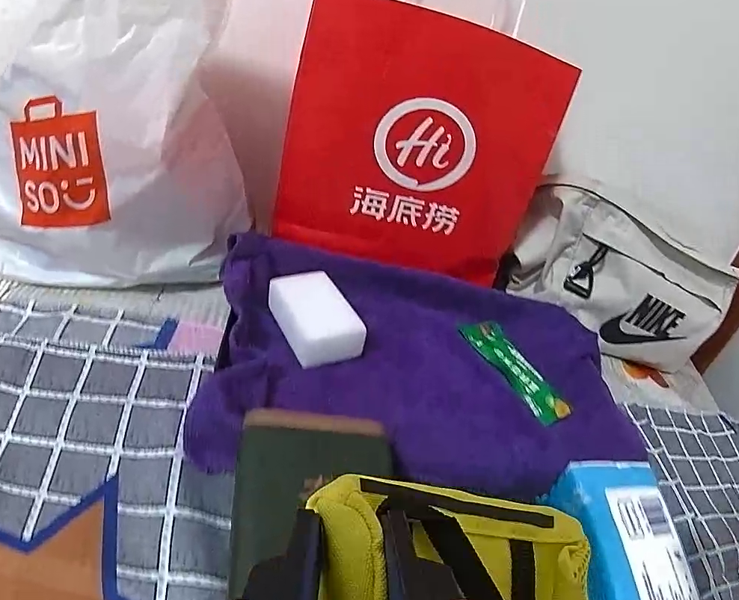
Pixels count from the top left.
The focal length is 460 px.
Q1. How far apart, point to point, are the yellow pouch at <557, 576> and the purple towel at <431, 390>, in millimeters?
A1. 232 mm

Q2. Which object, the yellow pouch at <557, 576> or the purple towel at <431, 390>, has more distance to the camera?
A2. the purple towel

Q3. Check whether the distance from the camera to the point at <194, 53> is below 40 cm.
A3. yes

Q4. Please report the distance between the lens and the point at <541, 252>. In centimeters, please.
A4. 46.6 cm

